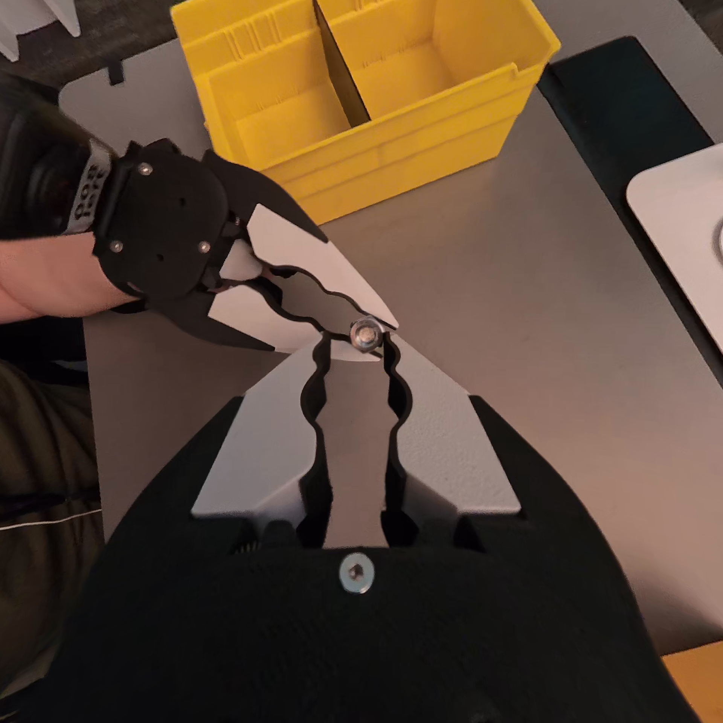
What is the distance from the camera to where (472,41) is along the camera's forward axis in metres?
0.307

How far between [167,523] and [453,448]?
0.215 ft

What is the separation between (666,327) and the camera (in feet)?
0.901

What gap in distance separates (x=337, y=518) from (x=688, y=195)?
0.452 meters

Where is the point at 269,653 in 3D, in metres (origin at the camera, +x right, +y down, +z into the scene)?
(-0.013, 0.040, 0.042)

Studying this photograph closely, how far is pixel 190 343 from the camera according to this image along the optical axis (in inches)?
12.87

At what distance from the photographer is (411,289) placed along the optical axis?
0.310m

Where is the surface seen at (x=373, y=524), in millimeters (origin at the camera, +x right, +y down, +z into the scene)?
(11, 145, 269)

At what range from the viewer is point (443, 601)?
47 millimetres

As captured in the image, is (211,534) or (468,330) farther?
(468,330)

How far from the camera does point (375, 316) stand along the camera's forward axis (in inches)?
7.05

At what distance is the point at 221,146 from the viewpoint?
0.315 metres

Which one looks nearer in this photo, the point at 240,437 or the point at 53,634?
the point at 240,437

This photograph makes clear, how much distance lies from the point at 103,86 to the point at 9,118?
1.782ft

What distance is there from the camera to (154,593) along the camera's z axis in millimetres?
51

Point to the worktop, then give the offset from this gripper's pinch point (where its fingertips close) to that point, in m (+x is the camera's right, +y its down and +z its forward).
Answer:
(508, 313), offset (0.144, -0.034, 0.141)
